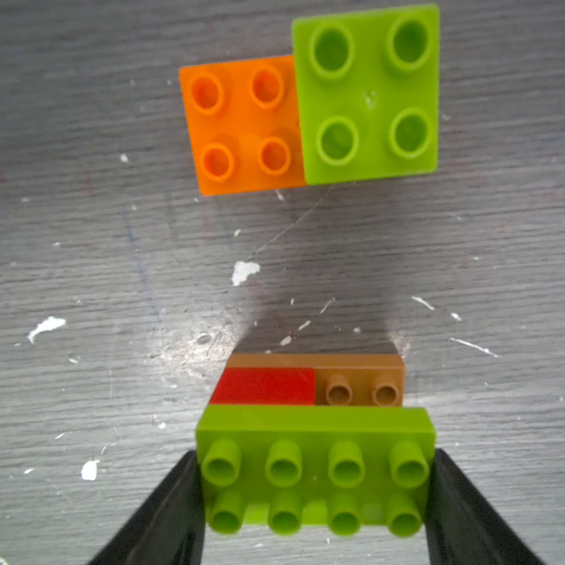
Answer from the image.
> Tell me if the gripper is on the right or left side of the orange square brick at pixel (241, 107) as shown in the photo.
right
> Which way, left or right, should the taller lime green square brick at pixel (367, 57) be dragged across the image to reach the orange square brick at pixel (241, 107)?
left
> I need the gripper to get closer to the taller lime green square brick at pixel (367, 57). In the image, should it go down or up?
up
